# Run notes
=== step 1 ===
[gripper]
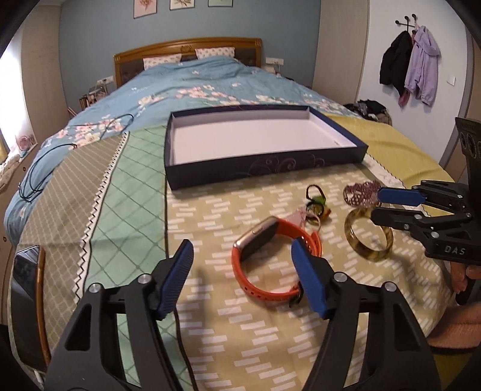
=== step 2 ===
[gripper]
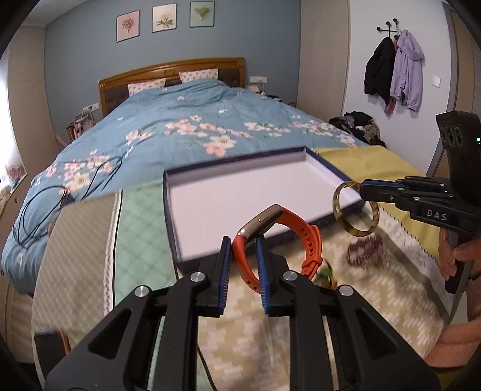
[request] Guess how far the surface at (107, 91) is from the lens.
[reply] The camera is 1.485 meters from the surface at (107, 91).
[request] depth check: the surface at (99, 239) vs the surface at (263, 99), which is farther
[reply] The surface at (263, 99) is the farther one.
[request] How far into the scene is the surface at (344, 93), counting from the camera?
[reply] Close to 1.633 meters.
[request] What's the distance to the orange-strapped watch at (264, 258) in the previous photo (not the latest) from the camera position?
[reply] That's 0.142 meters.
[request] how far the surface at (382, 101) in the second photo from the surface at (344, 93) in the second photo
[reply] I get 0.532 meters.
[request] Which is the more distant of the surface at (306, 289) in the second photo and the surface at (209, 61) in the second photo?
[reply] It's the surface at (209, 61) in the second photo.
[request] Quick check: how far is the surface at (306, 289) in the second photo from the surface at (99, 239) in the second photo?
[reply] About 0.283 meters, straight-line.
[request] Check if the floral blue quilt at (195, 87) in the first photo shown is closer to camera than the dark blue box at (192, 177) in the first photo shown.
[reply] nope
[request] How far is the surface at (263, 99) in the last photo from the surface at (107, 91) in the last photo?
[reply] I'd say 1.812 meters.
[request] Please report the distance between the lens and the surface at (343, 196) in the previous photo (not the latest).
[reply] Its depth is about 0.200 meters.
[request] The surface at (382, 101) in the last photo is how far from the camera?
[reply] It's 1.212 meters away.
